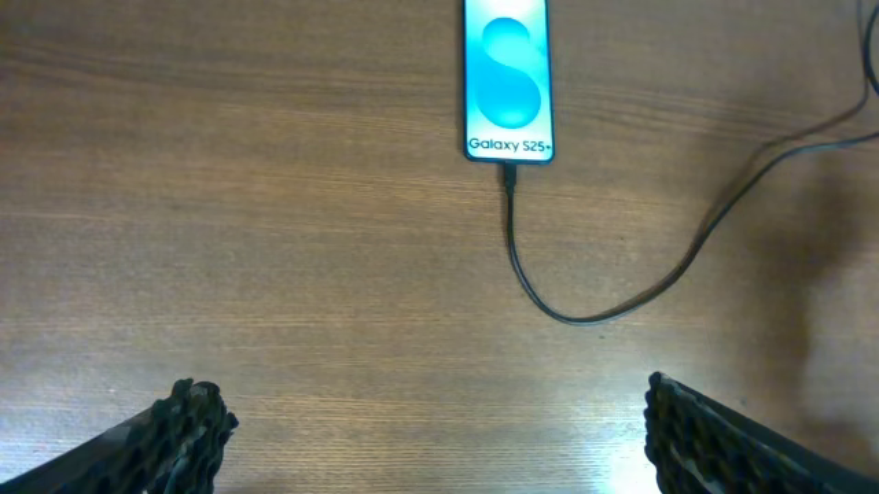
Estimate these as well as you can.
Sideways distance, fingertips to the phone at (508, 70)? Right by 2.3 in
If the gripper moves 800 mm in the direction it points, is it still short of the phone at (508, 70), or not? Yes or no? No
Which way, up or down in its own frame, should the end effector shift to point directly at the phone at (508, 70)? Up
